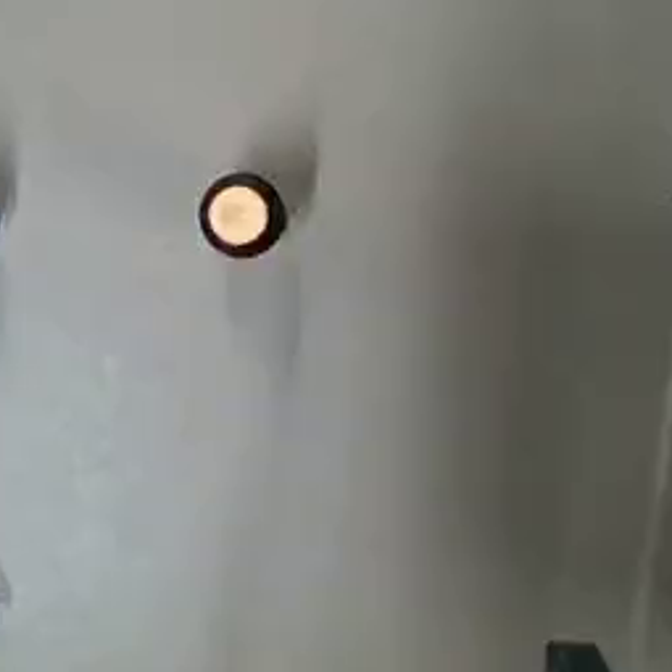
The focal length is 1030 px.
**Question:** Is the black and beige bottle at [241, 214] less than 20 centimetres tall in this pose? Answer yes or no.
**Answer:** yes

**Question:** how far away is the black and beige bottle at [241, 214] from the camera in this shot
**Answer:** around 50.4 centimetres

